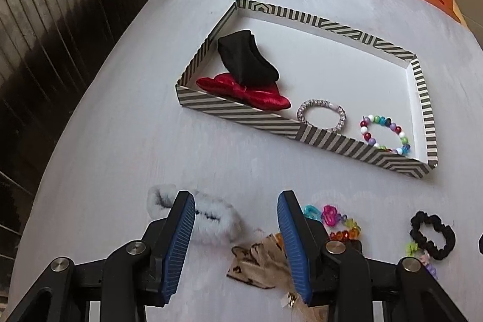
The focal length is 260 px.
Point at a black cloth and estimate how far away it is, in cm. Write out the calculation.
Pixel: (242, 59)
Endpoints: (229, 72), (259, 52)
Size in pixels = sqrt((259 - 229)**2 + (72 - 52)**2) = 36 px
Real size ~ 4.7 cm
Depth = focal length * real size / size in pixels = 260 * 4.7 / 36 = 33.9 cm
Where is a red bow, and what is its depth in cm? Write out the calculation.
Pixel: (266, 97)
Endpoints: (197, 80), (288, 101)
Size in pixels = sqrt((288 - 197)**2 + (101 - 80)**2) = 93 px
Real size ~ 10.5 cm
Depth = focal length * real size / size in pixels = 260 * 10.5 / 93 = 29.4 cm
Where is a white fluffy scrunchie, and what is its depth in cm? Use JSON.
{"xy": [219, 224], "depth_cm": 19.7}
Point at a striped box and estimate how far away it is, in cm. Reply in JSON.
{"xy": [197, 100], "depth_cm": 29.5}
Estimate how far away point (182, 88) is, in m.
0.287
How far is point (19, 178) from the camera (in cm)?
30.7
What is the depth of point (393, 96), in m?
0.348
